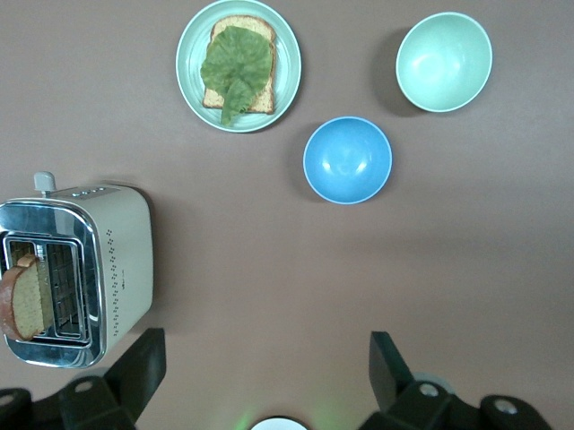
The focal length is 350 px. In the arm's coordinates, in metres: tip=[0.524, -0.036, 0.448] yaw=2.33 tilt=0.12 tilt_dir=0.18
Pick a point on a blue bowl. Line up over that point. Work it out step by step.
Blue bowl: pixel (347, 156)
Spot straight below the gripper: (300, 206)
Error right in the picture ≈ 0.078 m
Error up in the picture ≈ 0.086 m
Picture right, in the arm's axes = (cos(yaw), sin(yaw)) = (cos(2.33), sin(2.33)) = (-0.688, 0.725)
Picture up, in the arm's axes = (-sin(yaw), cos(yaw)) = (-0.725, -0.688)
Move = error right × picture right + error up × picture up = 0.078 × (-0.688, 0.725) + 0.086 × (-0.725, -0.688) = (-0.116, -0.003) m
Goal = tip + move = (0.524, -0.036) + (-0.116, -0.003) = (0.408, -0.039) m
Distance to move = √((-0.116)² + (-0.003)²) = 0.116 m
Lined up already (within 0.02 m)? 0.116 ≥ 0.02, so no
